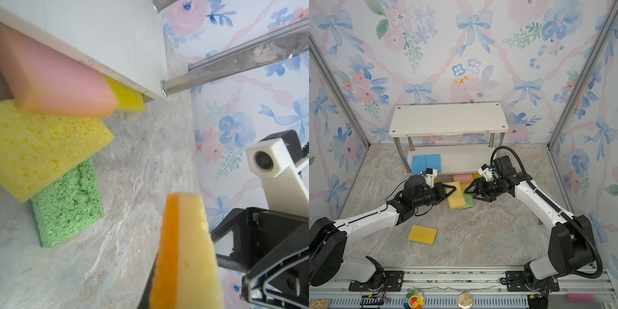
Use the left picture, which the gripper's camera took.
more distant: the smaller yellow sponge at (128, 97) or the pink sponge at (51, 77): smaller yellow sponge
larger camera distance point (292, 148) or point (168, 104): point (168, 104)
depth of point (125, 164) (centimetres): 32.3
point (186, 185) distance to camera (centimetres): 53.5
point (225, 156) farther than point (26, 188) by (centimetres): 51.5
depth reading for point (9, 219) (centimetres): 18.1
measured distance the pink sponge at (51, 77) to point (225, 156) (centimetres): 62.0
